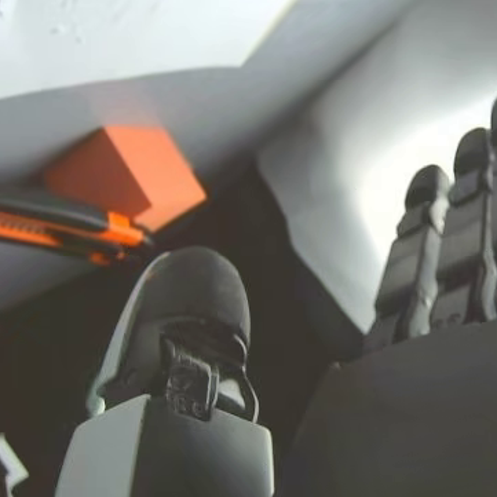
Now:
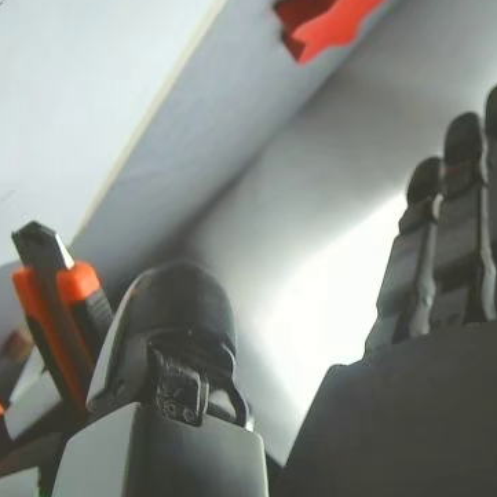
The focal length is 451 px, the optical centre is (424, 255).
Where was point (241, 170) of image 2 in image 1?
[379, 33]
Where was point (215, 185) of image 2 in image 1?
[353, 44]
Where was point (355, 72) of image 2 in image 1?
out of view
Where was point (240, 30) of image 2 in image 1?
out of view
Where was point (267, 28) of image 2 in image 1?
out of view
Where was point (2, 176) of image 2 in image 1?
out of view
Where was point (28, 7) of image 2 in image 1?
out of view
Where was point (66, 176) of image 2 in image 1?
out of view
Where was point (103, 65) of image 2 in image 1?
out of view
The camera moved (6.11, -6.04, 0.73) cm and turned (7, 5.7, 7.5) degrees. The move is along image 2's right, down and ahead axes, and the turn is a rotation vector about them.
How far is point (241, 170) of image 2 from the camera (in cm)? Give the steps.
In image 1: (379, 33)
Lens distortion: small
Corrected for the turn = (379, 33) rotated by (-7, -5.7, -7.5) degrees = (312, 105)
Shift in x = 312 − 241 = 71 px
Pixels from centre = 312 − 424 = -112 px
Depth = (focal length × move right − pixels from centre × move ahead) / shift = (451 × 6.11 − (-112) × 0.73) / 71 = (2755.61 − (-81.76)) / 71 = 2837.37 / 71 = 40.0 cm
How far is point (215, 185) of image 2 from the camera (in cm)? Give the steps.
In image 1: (353, 44)
Lens distortion: small
Corrected for the turn = (353, 44) rotated by (-7, -5.7, -7.5) degrees = (288, 117)
Shift in x = 288 − 215 = 73 px
Pixels from centre = 288 − 424 = -136 px
Depth = (focal length × move right − pixels from centre × move ahead) / shift = (451 × 6.11 − (-136) × 0.73) / 73 = (2755.61 − (-99.28)) / 73 = 2854.89 / 73 = 39.1 cm
